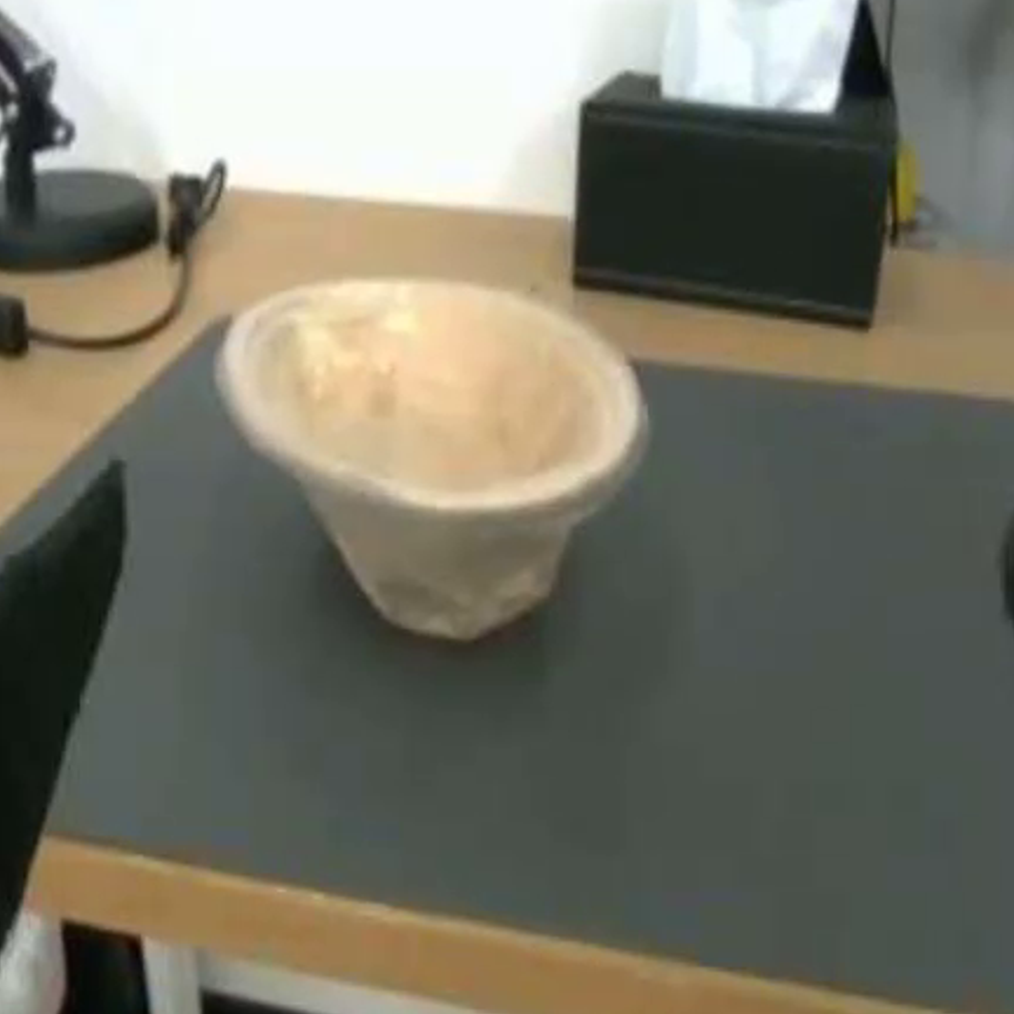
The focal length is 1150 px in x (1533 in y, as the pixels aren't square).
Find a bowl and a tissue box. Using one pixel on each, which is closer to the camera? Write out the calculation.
Bowl: pixel (454, 421), depth ≈ 51.5 cm
Tissue box: pixel (745, 210), depth ≈ 72.1 cm
Compare the depths: 51.5 < 72.1
Closer to the camera: bowl
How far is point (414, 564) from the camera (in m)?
0.401
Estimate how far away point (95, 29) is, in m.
0.967
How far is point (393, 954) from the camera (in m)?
0.348
